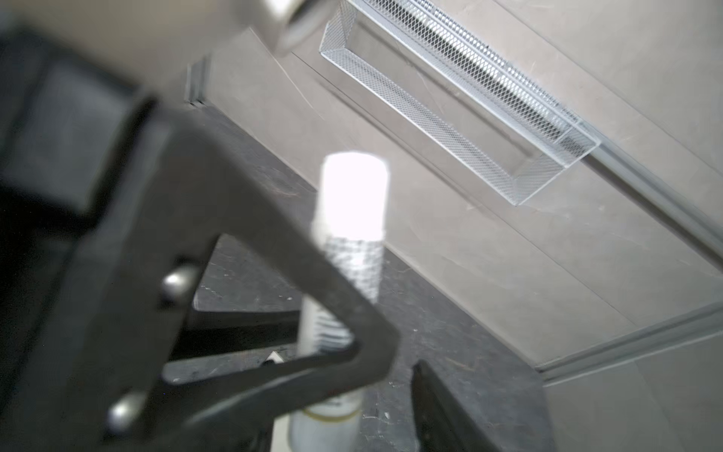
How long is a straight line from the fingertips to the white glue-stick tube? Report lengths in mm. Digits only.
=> 53
